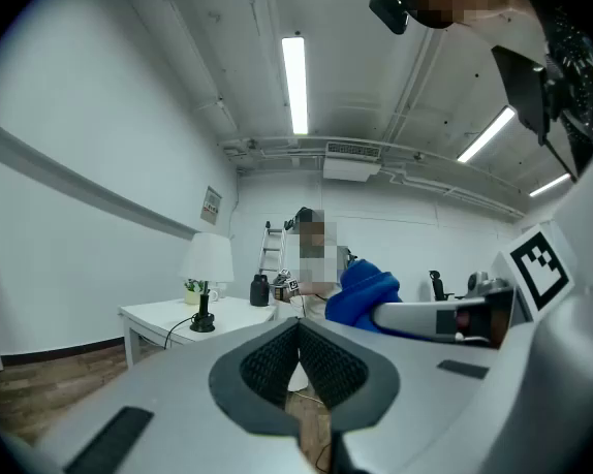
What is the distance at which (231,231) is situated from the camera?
2.92 metres

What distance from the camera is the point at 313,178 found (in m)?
3.01

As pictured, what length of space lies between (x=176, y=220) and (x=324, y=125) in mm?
2665

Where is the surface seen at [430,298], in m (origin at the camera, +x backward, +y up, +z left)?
(-2.327, -1.198, -2.569)

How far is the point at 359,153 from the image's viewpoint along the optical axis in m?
2.21

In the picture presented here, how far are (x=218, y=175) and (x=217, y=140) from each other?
0.61 m

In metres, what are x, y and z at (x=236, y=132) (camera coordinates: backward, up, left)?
(-2.244, 1.749, 1.017)

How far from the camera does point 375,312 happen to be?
5.31 inches

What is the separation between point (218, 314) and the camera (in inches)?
28.31

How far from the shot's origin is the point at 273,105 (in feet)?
6.18

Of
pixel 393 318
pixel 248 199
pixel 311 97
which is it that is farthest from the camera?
pixel 248 199

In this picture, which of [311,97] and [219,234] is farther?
[219,234]

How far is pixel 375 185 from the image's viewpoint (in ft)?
9.40

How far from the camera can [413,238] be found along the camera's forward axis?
2.61 metres

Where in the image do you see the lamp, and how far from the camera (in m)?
[207,275], 0.471 m

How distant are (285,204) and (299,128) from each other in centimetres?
141.4

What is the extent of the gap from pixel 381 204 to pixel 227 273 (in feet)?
10.01

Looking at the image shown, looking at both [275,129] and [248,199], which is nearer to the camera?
[275,129]
